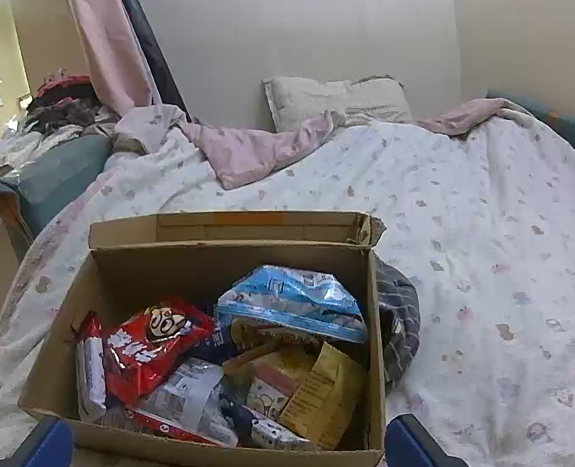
- How much distance separates the camera from pixel (115, 458), in metres?
- 0.270m
- I want to know how far pixel (244, 112) is from the camera. Use metres.
- 1.692m
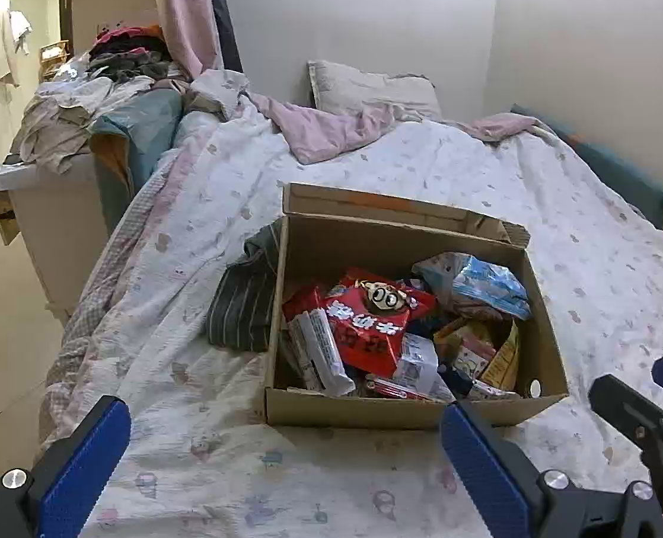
- How much distance separates the camera from pixel (266, 6), in metres?
- 1.323m
- I want to know how far pixel (181, 150) is from the camera. Use metres.
- 0.586m
